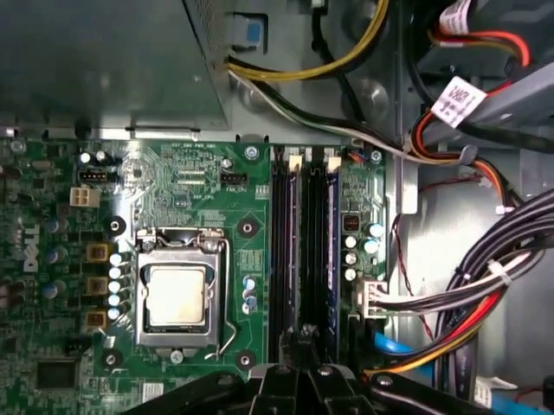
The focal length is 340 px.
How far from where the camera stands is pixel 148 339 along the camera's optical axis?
0.187 metres

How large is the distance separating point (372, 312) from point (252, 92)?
0.472ft

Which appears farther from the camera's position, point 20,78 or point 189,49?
point 20,78

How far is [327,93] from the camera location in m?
0.212

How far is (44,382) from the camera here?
0.617 ft

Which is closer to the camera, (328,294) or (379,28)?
(379,28)

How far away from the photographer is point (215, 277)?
0.622ft

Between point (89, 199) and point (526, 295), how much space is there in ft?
0.894

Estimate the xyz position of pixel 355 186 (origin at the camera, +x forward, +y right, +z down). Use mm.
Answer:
(199, 46, -15)

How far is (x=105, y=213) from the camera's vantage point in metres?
0.193

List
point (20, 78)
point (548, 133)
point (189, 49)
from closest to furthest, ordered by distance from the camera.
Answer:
point (189, 49), point (20, 78), point (548, 133)

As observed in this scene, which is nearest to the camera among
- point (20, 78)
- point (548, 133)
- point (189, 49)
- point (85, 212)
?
point (189, 49)

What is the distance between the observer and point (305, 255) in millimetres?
192

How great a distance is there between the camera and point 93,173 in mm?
192

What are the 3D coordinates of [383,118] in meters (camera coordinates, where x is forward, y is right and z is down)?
(0.212, 0.067, -0.058)

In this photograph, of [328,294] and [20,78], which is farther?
[328,294]

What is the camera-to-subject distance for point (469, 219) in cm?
21.8

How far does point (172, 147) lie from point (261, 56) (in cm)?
7.9

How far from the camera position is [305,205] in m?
0.192

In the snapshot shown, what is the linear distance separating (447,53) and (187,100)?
0.138 metres

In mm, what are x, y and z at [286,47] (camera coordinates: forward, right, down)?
(212, 6, -102)

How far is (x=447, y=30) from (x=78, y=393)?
0.866 ft

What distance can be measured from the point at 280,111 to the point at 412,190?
92 millimetres
